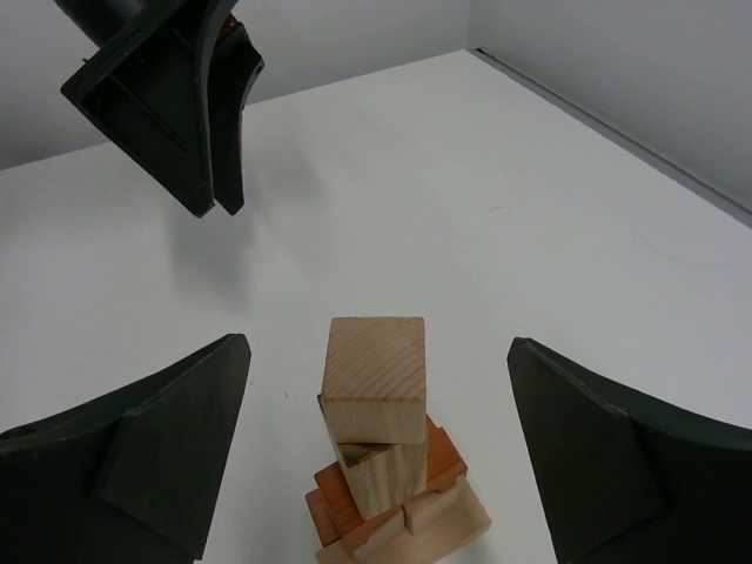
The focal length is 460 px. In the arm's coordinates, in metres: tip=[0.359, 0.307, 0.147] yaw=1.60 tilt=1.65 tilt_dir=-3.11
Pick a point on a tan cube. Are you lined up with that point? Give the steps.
Tan cube: pixel (374, 373)
Going straight down, the gripper lands at: (375, 354)
Error right in the picture ≈ 0.001 m
Error up in the picture ≈ -0.014 m
Picture right, in the arm's axes = (cos(yaw), sin(yaw)) = (cos(1.60), sin(1.60)) = (-0.029, 1.000)
Picture up, in the arm's axes = (-sin(yaw), cos(yaw)) = (-1.000, -0.029)
Move = error right · picture right + error up · picture up = 0.001 · (-0.029, 1.000) + (-0.014) · (-1.000, -0.029) = (0.014, 0.001) m
Goal = tip + move = (0.359, 0.307) + (0.014, 0.001) = (0.373, 0.308) m
Distance to move = √(0.014² + 0.001²) = 0.014 m
Lined up (within 0.02 m)? 0.014 < 0.02, so yes
